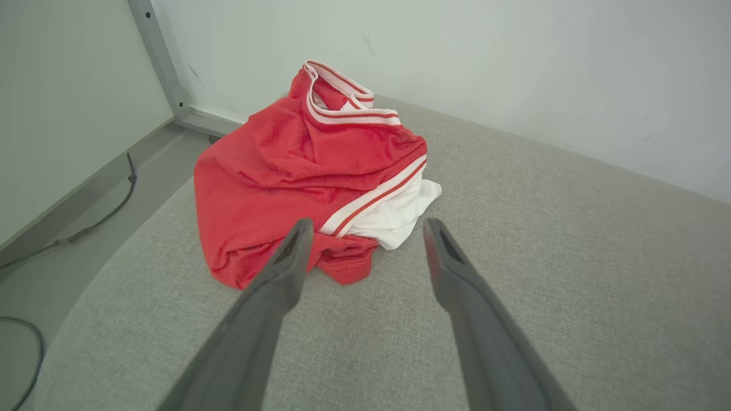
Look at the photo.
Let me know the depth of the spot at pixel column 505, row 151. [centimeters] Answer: 35.4
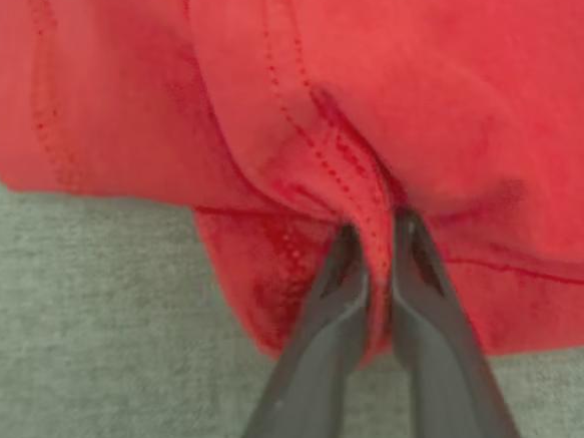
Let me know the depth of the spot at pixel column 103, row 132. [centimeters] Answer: 9.3
